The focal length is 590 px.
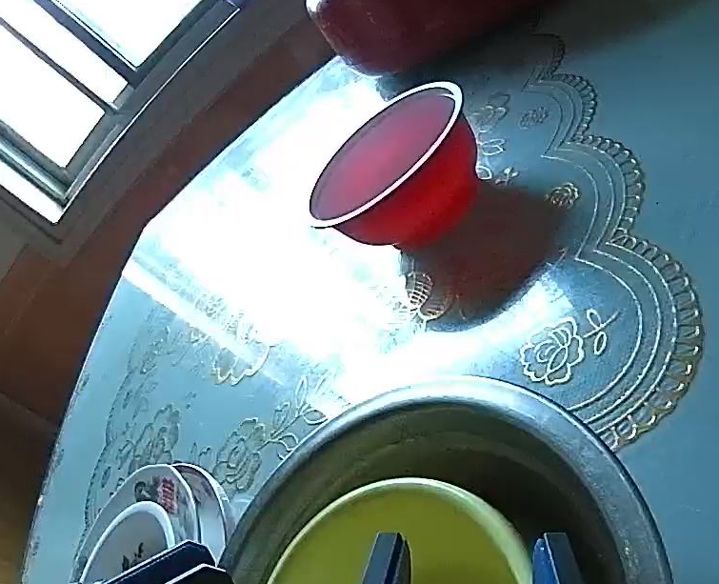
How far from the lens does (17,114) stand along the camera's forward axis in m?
1.705

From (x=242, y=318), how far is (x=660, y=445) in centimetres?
36.2

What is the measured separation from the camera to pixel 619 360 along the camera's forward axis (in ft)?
0.665

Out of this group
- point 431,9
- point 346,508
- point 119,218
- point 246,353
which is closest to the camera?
point 346,508

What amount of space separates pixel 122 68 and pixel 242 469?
5.268ft

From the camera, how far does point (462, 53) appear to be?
0.511 metres

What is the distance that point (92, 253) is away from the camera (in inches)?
76.82

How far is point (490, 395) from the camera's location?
16.5 centimetres

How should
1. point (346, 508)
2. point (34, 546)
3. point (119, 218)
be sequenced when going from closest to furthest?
point (346, 508) → point (34, 546) → point (119, 218)

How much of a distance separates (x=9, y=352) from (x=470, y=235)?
263.7 centimetres

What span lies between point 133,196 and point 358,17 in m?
1.469

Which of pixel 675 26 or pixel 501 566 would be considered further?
pixel 675 26

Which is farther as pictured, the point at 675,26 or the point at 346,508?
the point at 675,26

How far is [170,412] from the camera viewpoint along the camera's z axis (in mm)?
474

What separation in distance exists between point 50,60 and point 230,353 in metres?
1.601

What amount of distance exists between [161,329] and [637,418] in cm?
54.6

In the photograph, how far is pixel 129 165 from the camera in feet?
5.603

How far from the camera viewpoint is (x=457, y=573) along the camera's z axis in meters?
0.165

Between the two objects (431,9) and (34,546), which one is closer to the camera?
(431,9)

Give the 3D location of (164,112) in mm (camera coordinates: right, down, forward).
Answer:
(-576, -528, 1586)

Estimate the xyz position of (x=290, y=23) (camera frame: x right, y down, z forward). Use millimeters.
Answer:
(-199, -690, 1390)

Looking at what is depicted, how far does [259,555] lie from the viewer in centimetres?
20.1

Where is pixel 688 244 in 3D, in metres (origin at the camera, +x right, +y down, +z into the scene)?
(0.132, -0.024, 0.212)
